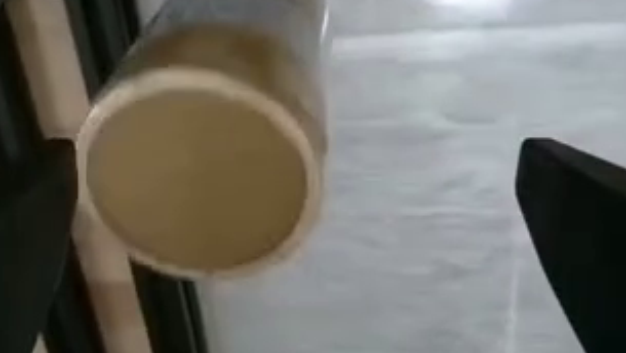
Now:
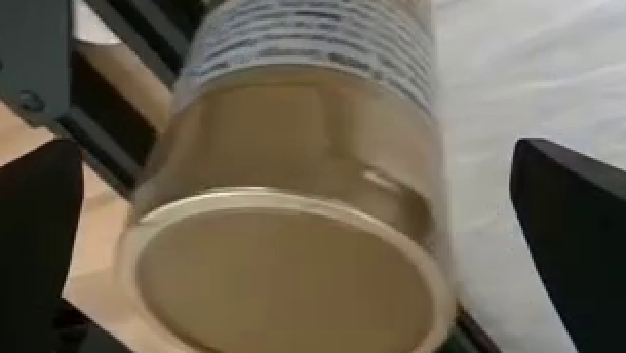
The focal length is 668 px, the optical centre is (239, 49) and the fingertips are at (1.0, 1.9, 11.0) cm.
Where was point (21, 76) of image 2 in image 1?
out of view
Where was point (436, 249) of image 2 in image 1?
[321, 166]
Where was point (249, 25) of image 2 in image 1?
[230, 0]
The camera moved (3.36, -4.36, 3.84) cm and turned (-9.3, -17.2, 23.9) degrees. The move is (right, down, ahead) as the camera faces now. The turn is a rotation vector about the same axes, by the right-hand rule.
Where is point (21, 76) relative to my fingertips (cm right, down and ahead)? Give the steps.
In image 1: out of view, so can't triangulate
Depth: about 22.6 cm
Right of the camera = (x - centre x) * depth / focal length = (21 - 239) * 22.6 / 668 = -7.4 cm
Down from the camera = (y - centre y) * depth / focal length = (76 - 49) * 22.6 / 668 = 0.9 cm
Offset = (right, down, depth) - fingertips = (-7.4, 0.9, 22.6) - (1.0, 1.9, 11.0) = (-8.4, -1.0, 11.6) cm
Between the fingers? no
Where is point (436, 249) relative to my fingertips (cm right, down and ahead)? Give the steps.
In image 1: (321, 166)
Lens distortion: small
Corrected for the turn = (321, 166) rotated by (9.3, 17.2, -23.9) degrees = (554, -26)
Parallax in y = -26 - 249 = -275 px
Pixels from centre = -26 - 49 = -75 px
Depth = (focal length * move down - pixels from centre * move ahead) / parallax = (668 * (-4.36) - (-75) * 3.84) / (-275) = (-2912.48 - (-288)) / (-275) = -2624.48 / (-275) = 9.5 cm
Right of the camera = (x - centre x) * depth / focal length = (436 - 239) * 9.5 / 668 = 2.8 cm
Down from the camera = (y - centre y) * depth / focal length = (249 - 49) * 9.5 / 668 = 2.8 cm
Offset = (right, down, depth) - fingertips = (2.8, 2.8, 9.5) - (1.0, 1.9, 11.0) = (1.8, 0.9, -1.5) cm
Between the fingers? yes
